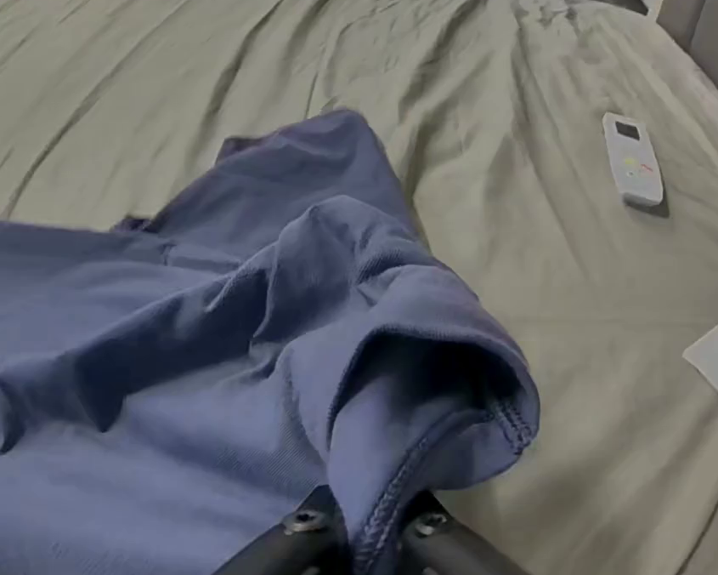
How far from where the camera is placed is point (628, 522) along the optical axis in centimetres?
23.3

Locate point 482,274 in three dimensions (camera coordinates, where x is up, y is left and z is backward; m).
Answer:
(0.009, -0.088, -0.338)

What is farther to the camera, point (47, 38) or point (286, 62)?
point (47, 38)

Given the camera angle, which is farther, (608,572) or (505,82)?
(505,82)

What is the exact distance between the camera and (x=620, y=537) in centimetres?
22.8

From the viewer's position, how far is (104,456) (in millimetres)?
225

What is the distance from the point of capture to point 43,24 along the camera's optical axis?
2.029 ft

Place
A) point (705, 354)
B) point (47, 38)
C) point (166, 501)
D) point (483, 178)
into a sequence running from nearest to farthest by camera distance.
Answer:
1. point (166, 501)
2. point (705, 354)
3. point (483, 178)
4. point (47, 38)

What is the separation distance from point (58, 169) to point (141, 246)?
0.536ft

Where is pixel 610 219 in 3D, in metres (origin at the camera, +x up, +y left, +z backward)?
(0.059, -0.219, -0.382)

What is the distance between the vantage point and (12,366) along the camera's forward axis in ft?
0.762

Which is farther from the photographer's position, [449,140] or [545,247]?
[449,140]

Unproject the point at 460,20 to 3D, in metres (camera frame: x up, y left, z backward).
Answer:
(0.388, -0.146, -0.623)

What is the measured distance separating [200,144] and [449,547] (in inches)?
16.12

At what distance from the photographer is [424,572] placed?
0.245 ft

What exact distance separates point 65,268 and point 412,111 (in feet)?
1.123

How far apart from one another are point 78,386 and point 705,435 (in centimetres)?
39.4

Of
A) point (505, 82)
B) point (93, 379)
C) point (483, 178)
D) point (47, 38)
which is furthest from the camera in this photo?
point (47, 38)

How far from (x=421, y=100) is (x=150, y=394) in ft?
1.244

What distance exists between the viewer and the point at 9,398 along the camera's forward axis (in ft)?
0.756

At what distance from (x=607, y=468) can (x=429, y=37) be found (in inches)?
21.39

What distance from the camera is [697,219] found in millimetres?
393

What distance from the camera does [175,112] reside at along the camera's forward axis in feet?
1.447
